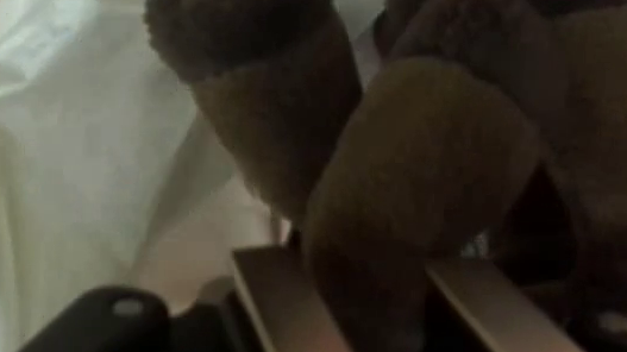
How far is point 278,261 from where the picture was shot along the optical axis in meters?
0.138

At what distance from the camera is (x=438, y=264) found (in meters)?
0.131

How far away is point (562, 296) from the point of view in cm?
14.2

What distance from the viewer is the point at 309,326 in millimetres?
114

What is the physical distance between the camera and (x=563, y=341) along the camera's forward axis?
4.41 inches
